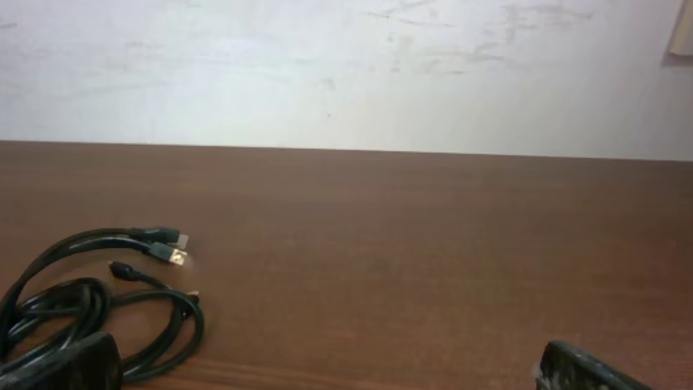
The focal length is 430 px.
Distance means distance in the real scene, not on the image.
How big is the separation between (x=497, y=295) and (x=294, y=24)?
0.409 m

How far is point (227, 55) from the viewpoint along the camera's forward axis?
0.581 meters

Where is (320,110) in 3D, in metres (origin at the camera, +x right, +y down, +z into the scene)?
(-0.037, -0.118, 0.608)

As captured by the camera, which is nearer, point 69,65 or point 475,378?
point 475,378

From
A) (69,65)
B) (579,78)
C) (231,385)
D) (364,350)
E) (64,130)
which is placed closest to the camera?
(231,385)

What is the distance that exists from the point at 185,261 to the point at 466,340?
0.257 meters

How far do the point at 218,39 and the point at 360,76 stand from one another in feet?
0.642

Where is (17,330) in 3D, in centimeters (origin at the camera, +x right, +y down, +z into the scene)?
(-24.2, 10.0, 30.4)

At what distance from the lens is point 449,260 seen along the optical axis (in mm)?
401

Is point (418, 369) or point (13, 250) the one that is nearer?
point (418, 369)

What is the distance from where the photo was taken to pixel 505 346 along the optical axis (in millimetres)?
311

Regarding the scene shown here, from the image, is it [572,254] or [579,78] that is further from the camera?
[579,78]

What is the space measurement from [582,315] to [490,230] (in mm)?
128

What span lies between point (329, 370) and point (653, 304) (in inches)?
10.57

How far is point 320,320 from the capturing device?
1.090 feet

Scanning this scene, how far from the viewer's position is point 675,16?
52.4 cm

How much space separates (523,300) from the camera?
0.354m

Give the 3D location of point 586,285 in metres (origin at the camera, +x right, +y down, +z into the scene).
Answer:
(0.204, 0.078, 0.370)

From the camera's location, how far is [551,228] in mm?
451

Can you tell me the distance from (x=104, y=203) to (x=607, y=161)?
65.3 centimetres

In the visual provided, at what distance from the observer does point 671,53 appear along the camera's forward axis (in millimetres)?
542

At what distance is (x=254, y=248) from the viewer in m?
0.417

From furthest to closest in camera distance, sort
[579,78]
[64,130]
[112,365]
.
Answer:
1. [64,130]
2. [579,78]
3. [112,365]
